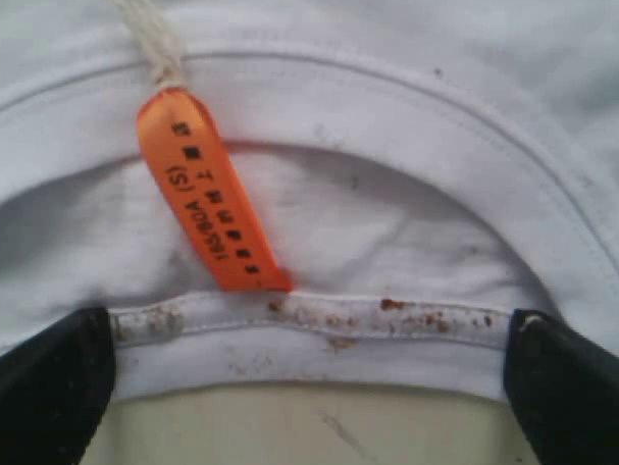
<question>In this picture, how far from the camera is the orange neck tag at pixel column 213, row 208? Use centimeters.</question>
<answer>9.4 centimeters.</answer>
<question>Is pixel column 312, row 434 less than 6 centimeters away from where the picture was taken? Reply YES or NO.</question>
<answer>NO.</answer>
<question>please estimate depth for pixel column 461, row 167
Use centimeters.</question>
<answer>10.5 centimeters.</answer>
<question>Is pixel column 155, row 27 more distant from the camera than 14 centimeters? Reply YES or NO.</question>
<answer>NO.</answer>
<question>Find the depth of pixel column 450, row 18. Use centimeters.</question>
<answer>9.9 centimeters.</answer>
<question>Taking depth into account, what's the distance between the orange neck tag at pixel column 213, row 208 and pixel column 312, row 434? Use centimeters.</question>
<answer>6.8 centimeters.</answer>
